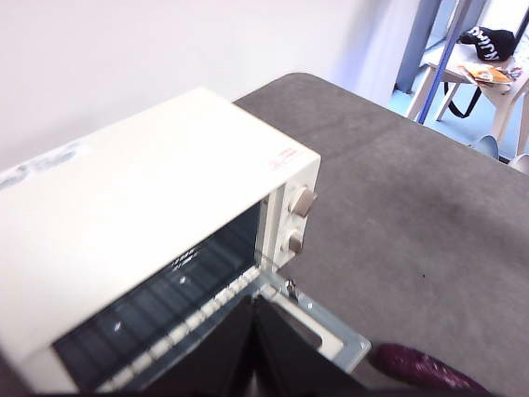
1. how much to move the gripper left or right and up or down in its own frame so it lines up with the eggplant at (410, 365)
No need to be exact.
right: 18 centimeters, then down: 26 centimeters
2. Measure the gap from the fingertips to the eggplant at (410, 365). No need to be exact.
44 centimeters
